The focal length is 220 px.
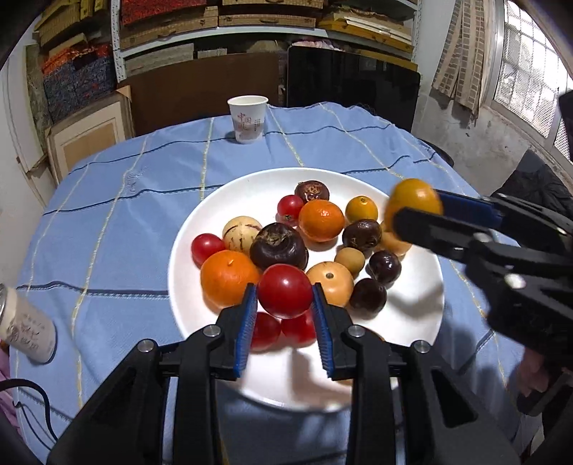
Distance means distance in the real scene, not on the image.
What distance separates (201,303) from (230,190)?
0.127 meters

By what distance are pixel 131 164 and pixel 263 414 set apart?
0.458 meters

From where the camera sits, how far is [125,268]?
7.96 inches

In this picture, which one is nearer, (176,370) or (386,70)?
(176,370)

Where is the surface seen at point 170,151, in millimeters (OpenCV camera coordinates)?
(-221, -165, 368)

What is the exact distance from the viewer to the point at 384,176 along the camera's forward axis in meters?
0.340

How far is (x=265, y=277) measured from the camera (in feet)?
0.367

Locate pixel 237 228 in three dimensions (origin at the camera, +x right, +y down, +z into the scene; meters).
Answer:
(-0.040, -0.007, 0.193)

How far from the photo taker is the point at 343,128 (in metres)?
0.457

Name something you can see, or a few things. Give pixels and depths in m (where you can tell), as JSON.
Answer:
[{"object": "white plate", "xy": [214, 200], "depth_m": 0.224}, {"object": "orange", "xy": [412, 198], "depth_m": 0.101}, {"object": "drink can", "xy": [25, 323]}, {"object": "red tomato", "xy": [285, 294], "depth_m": 0.104}, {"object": "paper cup", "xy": [248, 118], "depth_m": 0.349}]

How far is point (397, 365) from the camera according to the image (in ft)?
0.204

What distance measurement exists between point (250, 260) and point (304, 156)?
0.854 feet

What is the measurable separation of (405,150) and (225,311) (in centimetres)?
47.9

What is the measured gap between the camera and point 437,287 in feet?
0.557

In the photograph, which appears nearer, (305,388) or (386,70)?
(305,388)

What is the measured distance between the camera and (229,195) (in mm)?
236

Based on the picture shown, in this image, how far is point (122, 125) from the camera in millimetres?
825
